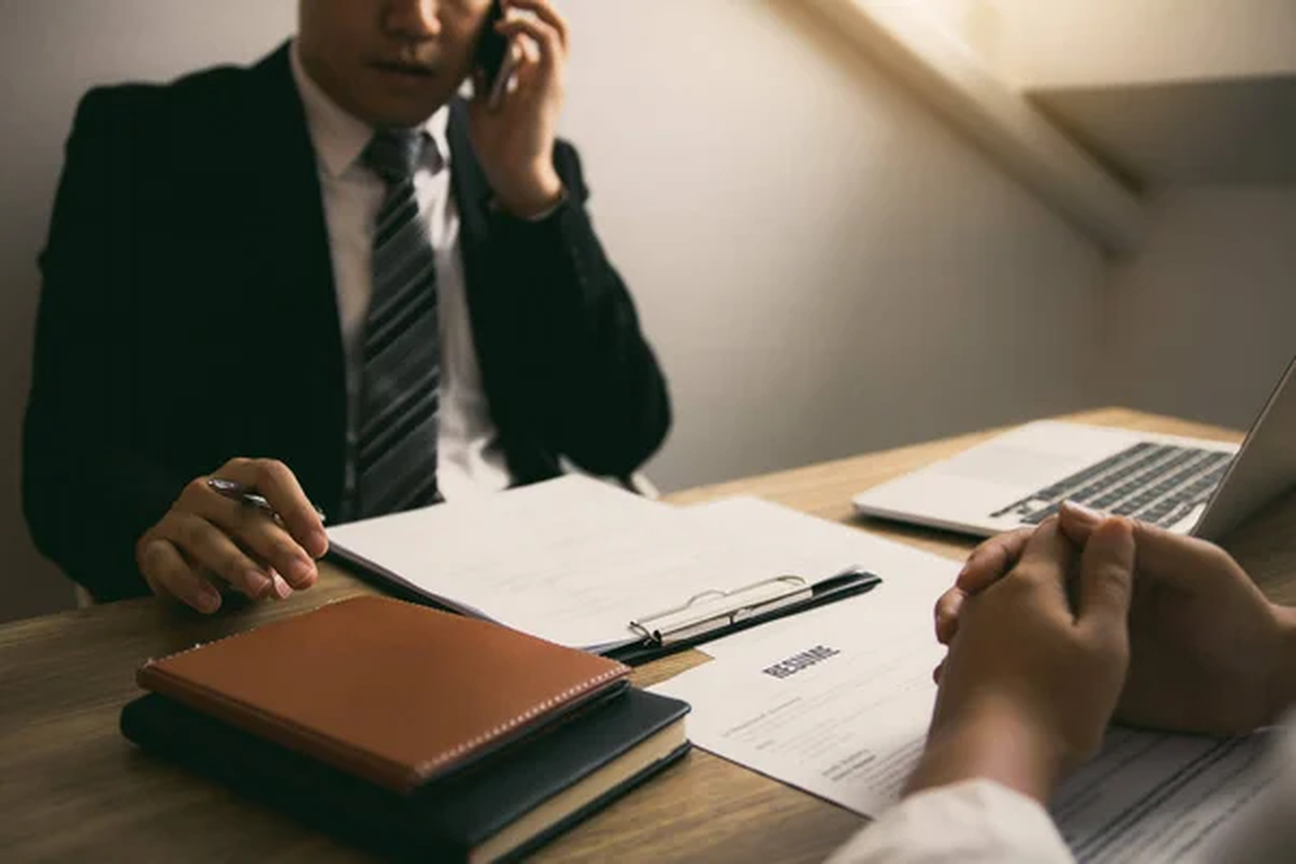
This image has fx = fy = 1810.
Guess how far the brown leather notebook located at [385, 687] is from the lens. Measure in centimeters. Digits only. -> 77
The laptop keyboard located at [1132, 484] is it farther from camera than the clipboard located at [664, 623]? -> yes
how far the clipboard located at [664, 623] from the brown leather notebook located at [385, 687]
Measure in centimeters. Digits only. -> 18
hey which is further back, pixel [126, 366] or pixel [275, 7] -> pixel [275, 7]
